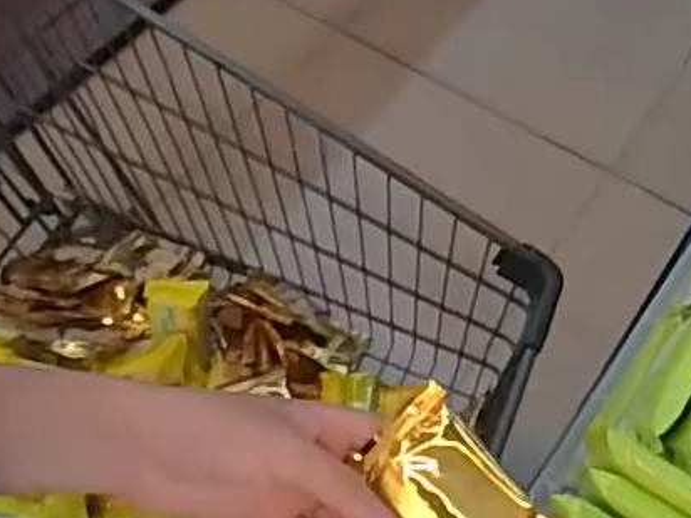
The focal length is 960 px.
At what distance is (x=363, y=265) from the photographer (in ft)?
3.001

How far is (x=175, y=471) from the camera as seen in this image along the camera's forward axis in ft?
1.304

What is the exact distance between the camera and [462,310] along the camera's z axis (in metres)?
0.885

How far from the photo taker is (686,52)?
1.955 metres

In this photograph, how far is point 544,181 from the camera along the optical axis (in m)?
1.625

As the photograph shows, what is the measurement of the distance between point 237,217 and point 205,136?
109mm

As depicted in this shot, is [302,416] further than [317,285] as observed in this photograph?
No

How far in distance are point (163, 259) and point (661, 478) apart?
26.07 inches

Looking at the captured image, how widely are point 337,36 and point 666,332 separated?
1379 millimetres

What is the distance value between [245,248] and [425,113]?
2.590ft

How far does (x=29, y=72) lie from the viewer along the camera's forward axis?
3.114 feet

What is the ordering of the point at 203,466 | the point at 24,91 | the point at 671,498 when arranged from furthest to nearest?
the point at 24,91
the point at 671,498
the point at 203,466

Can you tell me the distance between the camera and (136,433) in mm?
397

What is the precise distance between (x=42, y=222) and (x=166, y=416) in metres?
0.704

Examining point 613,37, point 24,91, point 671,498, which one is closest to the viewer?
point 671,498

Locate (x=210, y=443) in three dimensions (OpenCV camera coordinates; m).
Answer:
(-0.054, 0.075, 0.393)

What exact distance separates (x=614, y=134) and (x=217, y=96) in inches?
51.75

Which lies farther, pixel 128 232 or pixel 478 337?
pixel 128 232

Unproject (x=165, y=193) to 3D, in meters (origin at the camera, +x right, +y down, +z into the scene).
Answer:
(-0.179, -0.066, 0.983)

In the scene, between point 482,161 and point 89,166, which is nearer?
point 89,166

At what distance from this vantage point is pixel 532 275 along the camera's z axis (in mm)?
780

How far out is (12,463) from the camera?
398mm

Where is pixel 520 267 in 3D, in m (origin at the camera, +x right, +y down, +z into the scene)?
(0.145, 0.007, 0.783)
